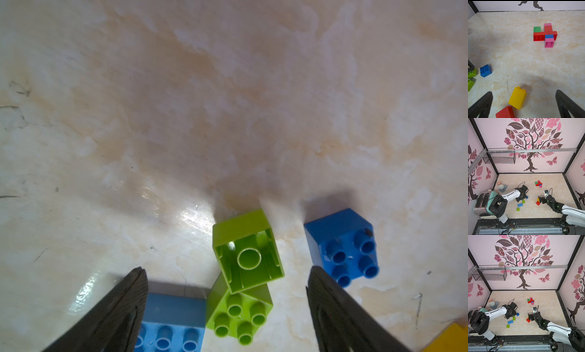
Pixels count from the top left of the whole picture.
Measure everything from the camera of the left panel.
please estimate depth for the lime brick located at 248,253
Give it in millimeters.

113 millimeters

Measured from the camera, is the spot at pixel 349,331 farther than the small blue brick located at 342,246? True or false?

false

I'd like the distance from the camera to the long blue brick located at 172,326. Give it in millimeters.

121 millimeters

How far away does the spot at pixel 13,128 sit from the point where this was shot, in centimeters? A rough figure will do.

10 centimeters

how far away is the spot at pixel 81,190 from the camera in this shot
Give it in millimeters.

108 millimeters

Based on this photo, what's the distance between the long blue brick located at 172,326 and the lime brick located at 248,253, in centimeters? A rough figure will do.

6 centimeters

